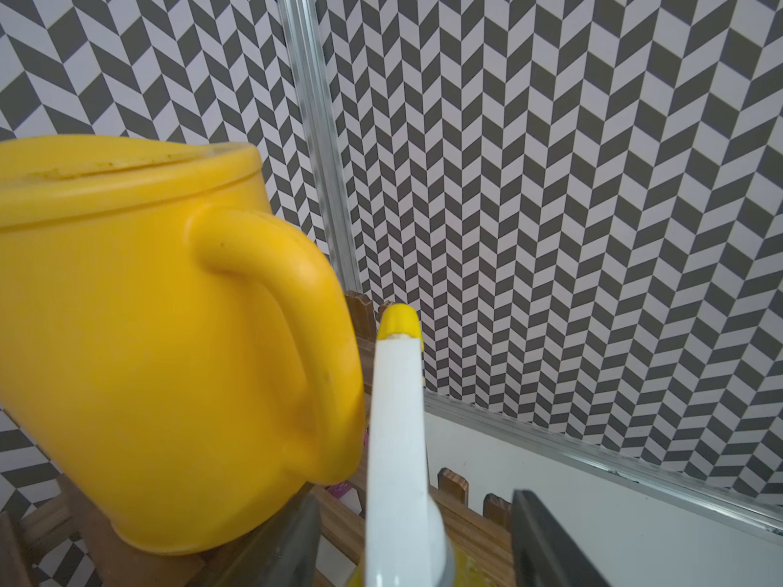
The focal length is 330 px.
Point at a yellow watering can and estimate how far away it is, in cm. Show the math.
Location: (96, 330)
Opposite edges: (2, 408), (291, 224)
Span in pixels = sqrt((291 - 2)^2 + (408 - 224)^2) = 343 px
Actual span: about 9.1 cm
Depth = focal length * actual span / span in pixels = 330 * 9.1 / 343 = 8.8 cm
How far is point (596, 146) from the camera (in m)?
0.331
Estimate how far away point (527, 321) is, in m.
0.460
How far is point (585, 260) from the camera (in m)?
0.385
